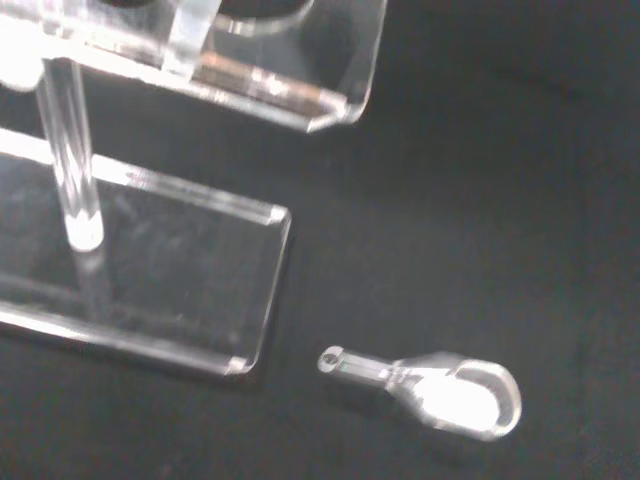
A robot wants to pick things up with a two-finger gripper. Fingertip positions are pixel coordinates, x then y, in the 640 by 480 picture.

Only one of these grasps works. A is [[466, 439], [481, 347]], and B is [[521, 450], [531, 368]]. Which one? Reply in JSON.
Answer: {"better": "A", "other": "slips"}

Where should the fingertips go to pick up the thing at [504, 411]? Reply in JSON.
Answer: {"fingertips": [[441, 423], [452, 340]]}

